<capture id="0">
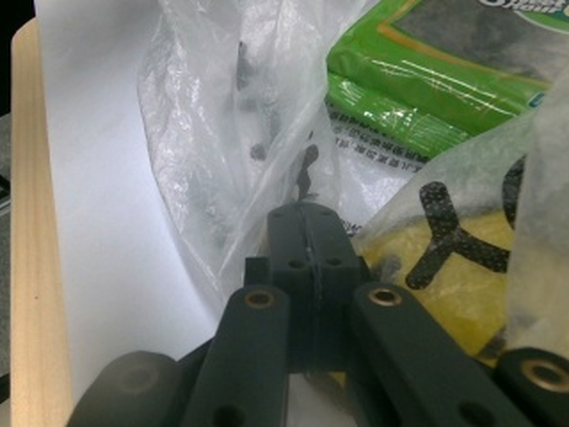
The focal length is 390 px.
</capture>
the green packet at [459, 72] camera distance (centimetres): 12
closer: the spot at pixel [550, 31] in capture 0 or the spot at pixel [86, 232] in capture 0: spot at pixel [550, 31] in capture 0
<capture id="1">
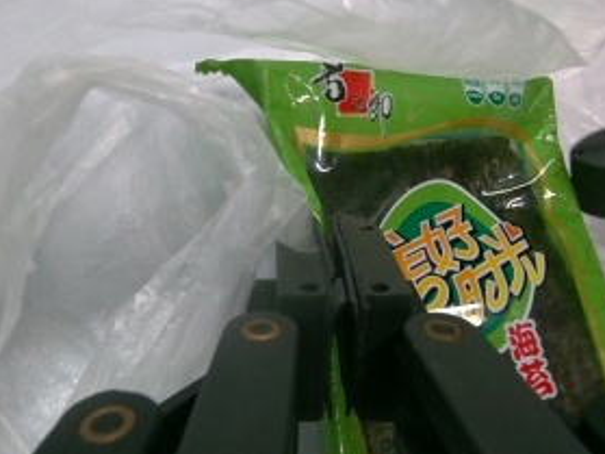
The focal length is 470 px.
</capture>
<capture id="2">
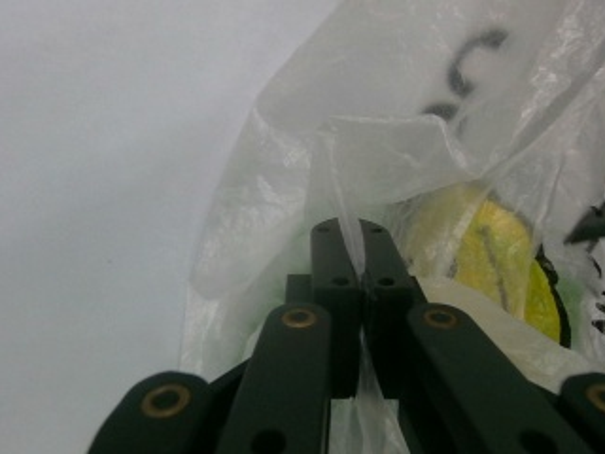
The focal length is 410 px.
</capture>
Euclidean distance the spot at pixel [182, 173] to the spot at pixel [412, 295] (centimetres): 13
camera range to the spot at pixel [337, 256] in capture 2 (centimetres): 9
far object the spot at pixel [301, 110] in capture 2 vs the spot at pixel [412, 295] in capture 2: spot at pixel [301, 110] in capture 2
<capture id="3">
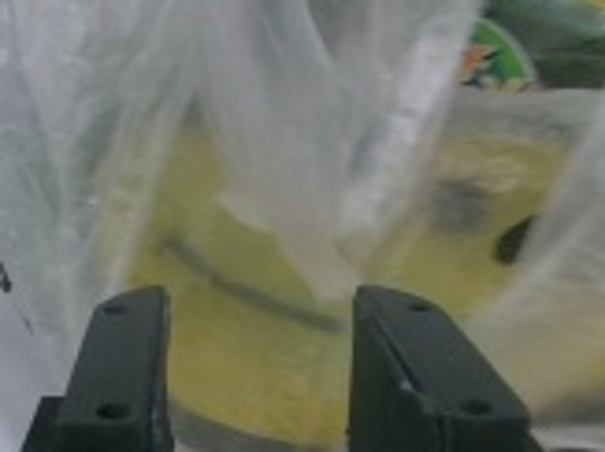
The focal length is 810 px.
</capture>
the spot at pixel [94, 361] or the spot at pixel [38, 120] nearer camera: spot at pixel [94, 361]
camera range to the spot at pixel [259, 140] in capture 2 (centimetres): 20
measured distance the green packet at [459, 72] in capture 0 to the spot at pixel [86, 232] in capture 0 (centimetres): 14
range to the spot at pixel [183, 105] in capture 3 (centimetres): 16
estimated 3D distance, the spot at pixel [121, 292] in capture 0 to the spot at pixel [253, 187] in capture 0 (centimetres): 6
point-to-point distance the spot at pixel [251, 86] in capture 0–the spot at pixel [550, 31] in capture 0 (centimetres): 10
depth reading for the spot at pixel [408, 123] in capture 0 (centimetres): 12
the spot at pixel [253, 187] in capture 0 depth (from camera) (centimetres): 12
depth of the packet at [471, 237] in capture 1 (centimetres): 12
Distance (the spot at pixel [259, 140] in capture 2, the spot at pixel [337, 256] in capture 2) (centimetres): 12
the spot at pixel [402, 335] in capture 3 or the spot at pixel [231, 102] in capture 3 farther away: spot at pixel [231, 102] in capture 3
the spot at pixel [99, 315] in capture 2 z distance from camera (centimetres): 15
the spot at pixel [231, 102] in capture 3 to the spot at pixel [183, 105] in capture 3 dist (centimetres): 1
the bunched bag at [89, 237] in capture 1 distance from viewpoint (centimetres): 12
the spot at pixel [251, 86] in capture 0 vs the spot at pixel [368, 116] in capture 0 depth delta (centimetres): 3
